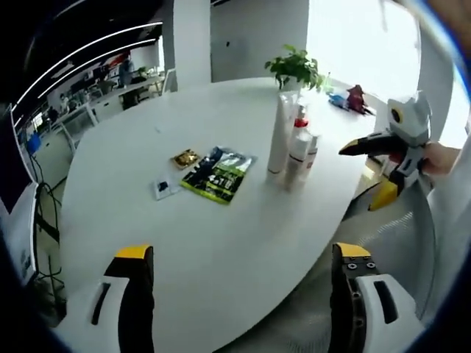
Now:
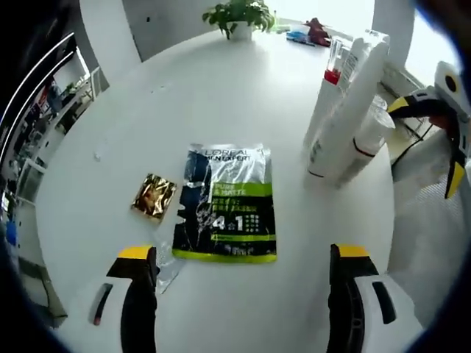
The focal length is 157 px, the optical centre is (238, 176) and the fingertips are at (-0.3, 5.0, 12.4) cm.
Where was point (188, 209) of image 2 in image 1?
[200, 168]
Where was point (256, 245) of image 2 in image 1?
[223, 194]
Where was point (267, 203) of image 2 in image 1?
[239, 179]
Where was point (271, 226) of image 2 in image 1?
[234, 189]
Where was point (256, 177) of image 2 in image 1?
[241, 168]
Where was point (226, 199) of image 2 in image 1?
[221, 170]
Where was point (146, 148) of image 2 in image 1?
[192, 137]
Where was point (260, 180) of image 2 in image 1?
[242, 169]
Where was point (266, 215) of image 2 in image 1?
[235, 183]
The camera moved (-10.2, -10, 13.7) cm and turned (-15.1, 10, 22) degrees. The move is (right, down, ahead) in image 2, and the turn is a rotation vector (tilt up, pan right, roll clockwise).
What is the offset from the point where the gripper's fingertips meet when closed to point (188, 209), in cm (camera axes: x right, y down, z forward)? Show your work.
Match in image 1: (200, 168)
Lens distortion: small
Corrected for the turn = (200, 168) rotated by (15.1, -10, -22) degrees = (159, 146)
Shift in y = 146 − 209 = -63 px
Pixels from centre = 146 − 176 = -30 px
Depth = (focal length × move down − pixels from centre × move ahead) ÷ shift = (157 × (-10) − (-30) × 13.7) ÷ (-63) = (-1570 − (-411)) ÷ (-63) = -1159 ÷ (-63) = 18.4 cm
Right of the camera ≈ -6.2 cm
Down from the camera ≈ 4.1 cm
From the fingertips = (right, down, depth) − fingertips = (-6.2, 4.1, 18.4) − (-0.3, 5.0, 12.4) = (-5.9, -0.9, 6.0) cm
Between the fingers? no
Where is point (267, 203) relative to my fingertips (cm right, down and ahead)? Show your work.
Match in image 1: (239, 179)
Lens distortion: small
Corrected for the turn = (239, 179) rotated by (15.1, -10, -22) degrees = (204, 142)
Shift in x = 204 − 267 = -63 px
Pixels from centre = 204 − 238 = -34 px
Depth = (focal length × move right − pixels from centre × move ahead) ÷ shift = (157 × (-10.2) − (-34) × 13.7) ÷ (-63) = (-1601.4 − (-465.8)) ÷ (-63) = -1135.6 ÷ (-63) = 18.0 cm
Right of the camera = (x − centre x) × depth ÷ focal length = (267 − 238) × 18.0 ÷ 157 = 3.3 cm
Down from the camera = (y − centre y) × depth ÷ focal length = (203 − 176) × 18.0 ÷ 157 = 3.1 cm
From the fingertips = (right, down, depth) − fingertips = (3.3, 3.1, 18.0) − (-0.3, 5.0, 12.4) = (3.6, -1.9, 5.6) cm
Between the fingers? no
